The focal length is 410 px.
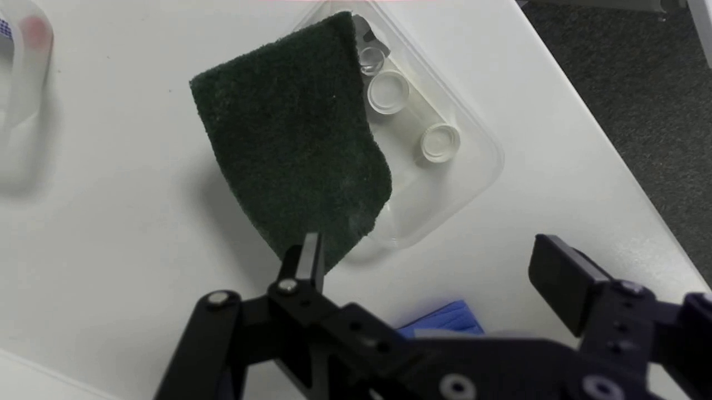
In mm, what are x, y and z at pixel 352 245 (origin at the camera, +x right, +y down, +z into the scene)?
(-4, 29, 274)

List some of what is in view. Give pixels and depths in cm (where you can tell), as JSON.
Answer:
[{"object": "clear plastic tub", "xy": [450, 191]}, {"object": "blue folded cloth", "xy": [445, 319], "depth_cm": 40.7}]

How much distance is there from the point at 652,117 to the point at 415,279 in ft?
3.759

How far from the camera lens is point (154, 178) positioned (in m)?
0.324

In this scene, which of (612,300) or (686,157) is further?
(686,157)

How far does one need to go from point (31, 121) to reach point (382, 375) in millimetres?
338

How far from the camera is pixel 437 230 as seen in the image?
1.211 ft

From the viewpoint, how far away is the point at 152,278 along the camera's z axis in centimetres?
37.3

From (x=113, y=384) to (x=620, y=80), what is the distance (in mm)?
1291

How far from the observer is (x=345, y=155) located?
286 millimetres

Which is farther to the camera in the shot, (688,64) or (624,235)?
(688,64)

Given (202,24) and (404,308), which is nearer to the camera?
(202,24)

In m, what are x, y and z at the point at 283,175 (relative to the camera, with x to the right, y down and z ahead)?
(-0.046, -0.017, 0.254)

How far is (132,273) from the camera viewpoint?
0.370 meters

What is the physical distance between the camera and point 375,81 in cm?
28.5

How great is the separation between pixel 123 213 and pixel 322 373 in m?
0.305

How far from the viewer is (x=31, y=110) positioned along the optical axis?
11.25 inches

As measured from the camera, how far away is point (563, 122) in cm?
32.8
